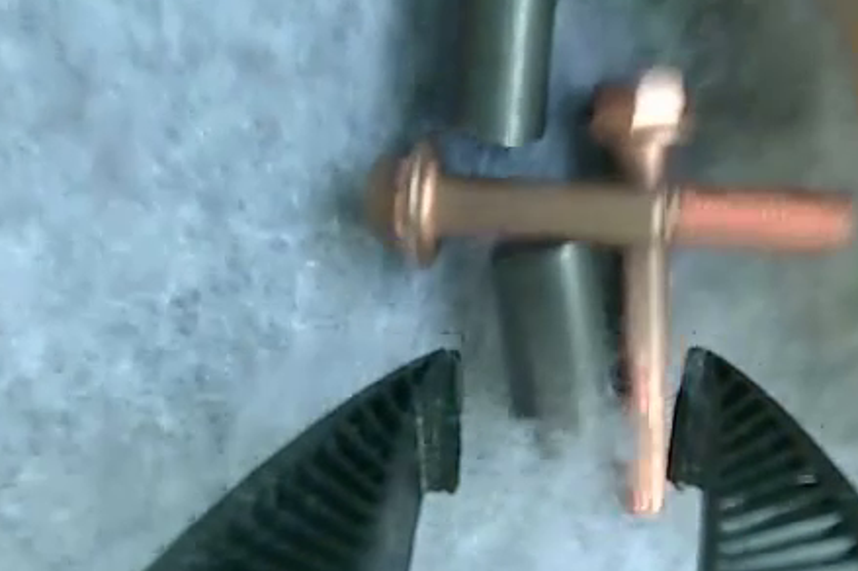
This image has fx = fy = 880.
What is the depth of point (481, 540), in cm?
15.6
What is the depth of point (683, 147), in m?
0.152
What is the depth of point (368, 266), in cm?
14.9
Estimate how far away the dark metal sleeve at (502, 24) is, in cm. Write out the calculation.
Physical span ≈ 1.5 cm
Endpoints: (453, 27), (551, 23)
Apparent span = √((551 - 453)² + (27 - 23)²) = 98 px
Depth = focal length · physical span / apparent span = 880 · 1.5 / 98 = 13.5 cm
